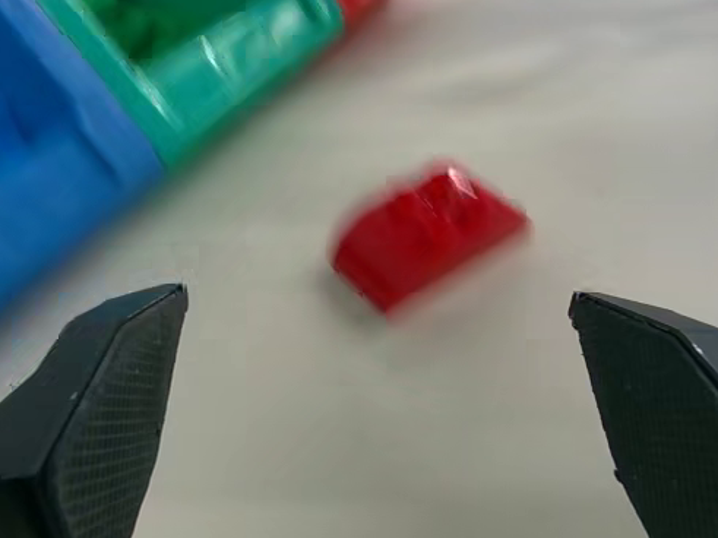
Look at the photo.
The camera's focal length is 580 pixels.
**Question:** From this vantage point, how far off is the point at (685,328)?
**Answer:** 7.7 cm

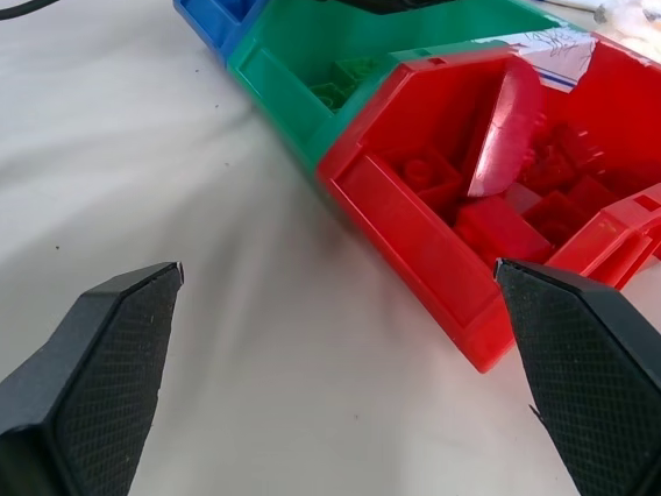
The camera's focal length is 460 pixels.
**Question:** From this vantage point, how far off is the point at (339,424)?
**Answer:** 16.8 cm

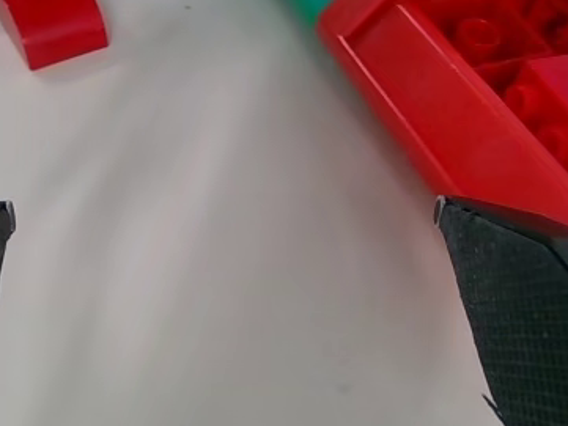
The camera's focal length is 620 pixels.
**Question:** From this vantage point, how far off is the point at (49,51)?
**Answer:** 22.1 cm

